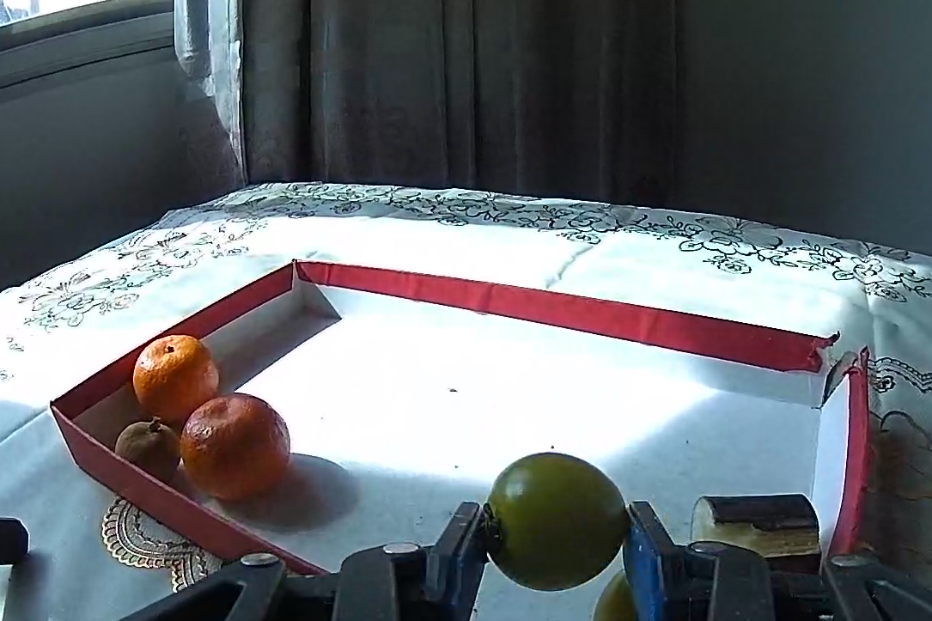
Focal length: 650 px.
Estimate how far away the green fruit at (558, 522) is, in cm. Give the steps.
Physical span ≈ 2.8 cm
Edges: (554, 453), (563, 589)
Span in the image = √((563 − 554)² + (589 − 453)²) = 136 px
Distance = focal length × physical span ÷ span in the image = 650 × 2.8 ÷ 136 = 13.4 cm
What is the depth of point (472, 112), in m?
0.911
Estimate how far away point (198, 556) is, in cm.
20.5
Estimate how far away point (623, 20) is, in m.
1.098
